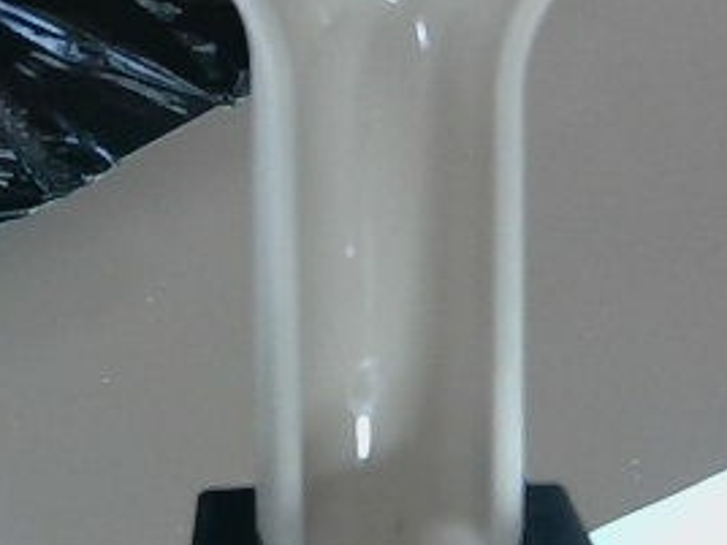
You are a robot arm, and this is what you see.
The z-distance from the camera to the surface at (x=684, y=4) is 40.8 cm.
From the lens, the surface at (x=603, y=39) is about 40.7 cm away.
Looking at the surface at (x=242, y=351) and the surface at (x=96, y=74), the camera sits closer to the surface at (x=96, y=74).
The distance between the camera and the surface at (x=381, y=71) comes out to 15.1 cm.
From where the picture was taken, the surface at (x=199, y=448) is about 43.8 cm away.
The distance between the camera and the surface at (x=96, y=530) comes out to 44.5 cm.
